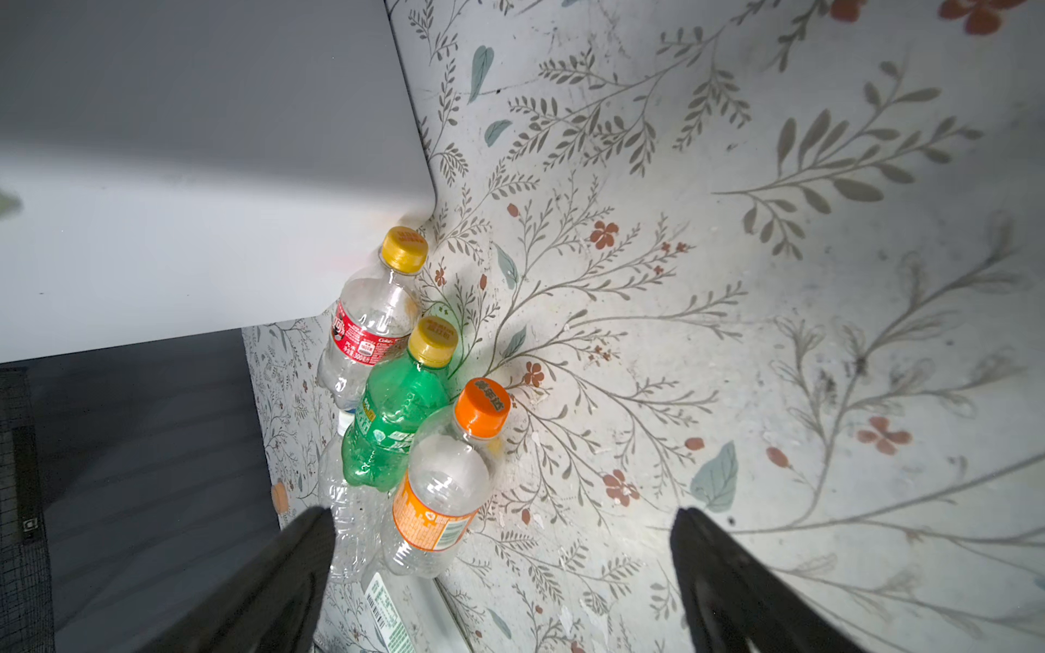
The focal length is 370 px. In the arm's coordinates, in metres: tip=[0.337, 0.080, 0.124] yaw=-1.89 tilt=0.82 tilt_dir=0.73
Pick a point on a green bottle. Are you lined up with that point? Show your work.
Green bottle: at (404, 393)
Spot straight below the gripper: (661, 410)
Gap right in the picture ≈ -0.151 m
Gap up in the picture ≈ -0.011 m, ignoring height (the point only appears above the landing spot because of the viewpoint)
Picture right, in the arm's axes = (cos(yaw), sin(yaw)) = (cos(-1.89), sin(-1.89)) = (-0.314, -0.949)
Picture up, in the arm's axes = (-sin(yaw), cos(yaw)) = (0.949, -0.314)
Move = gap right × picture right + gap up × picture up = -0.151 × (-0.314, -0.949) + (-0.011) × (0.949, -0.314) = (0.037, 0.147) m
Goal = tip + move = (0.337, 0.080) + (0.037, 0.147) = (0.374, 0.227) m
Length of the move = √(0.037² + 0.147²) = 0.152 m
Lined up (within 0.02 m)? 0.152 ≥ 0.02, so no
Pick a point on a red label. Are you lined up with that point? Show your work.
Red label: at (361, 345)
Spot straight below the gripper: (661, 410)
Gap right in the picture ≈ -0.198 m
Gap up in the picture ≈ 0.015 m
Picture right, in the arm's axes = (cos(yaw), sin(yaw)) = (cos(-1.89), sin(-1.89)) = (-0.314, -0.949)
Picture up, in the arm's axes = (-sin(yaw), cos(yaw)) = (0.949, -0.314)
Move = gap right × picture right + gap up × picture up = -0.198 × (-0.314, -0.949) + 0.015 × (0.949, -0.314) = (0.076, 0.183) m
Goal = tip + move = (0.337, 0.080) + (0.076, 0.183) = (0.413, 0.263) m
Length of the move = √(0.076² + 0.183²) = 0.198 m
Lined up (within 0.02 m)? 0.198 ≥ 0.02, so no
